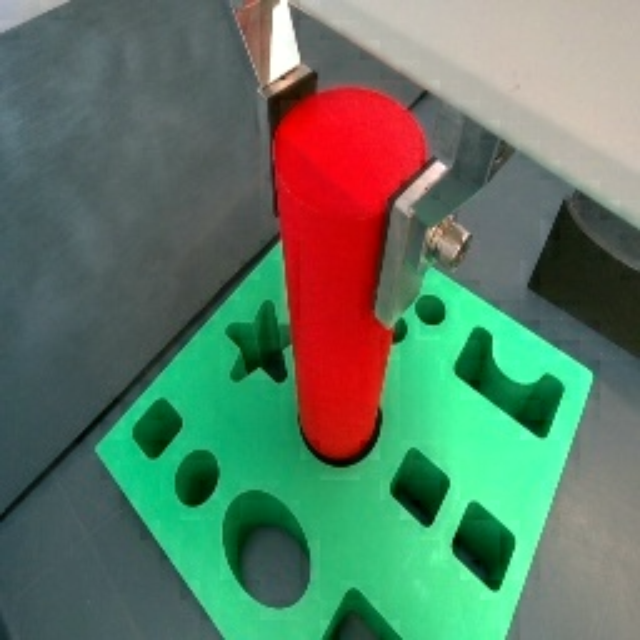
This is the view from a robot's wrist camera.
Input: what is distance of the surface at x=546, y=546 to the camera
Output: 9.9 inches
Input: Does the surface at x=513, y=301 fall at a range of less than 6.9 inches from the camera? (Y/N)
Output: N
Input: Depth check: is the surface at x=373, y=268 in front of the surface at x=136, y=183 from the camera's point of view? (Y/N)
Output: Y
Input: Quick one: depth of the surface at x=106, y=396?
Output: 12.2 inches
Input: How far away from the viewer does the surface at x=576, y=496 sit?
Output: 10.5 inches
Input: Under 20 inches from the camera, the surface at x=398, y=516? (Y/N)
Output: Y
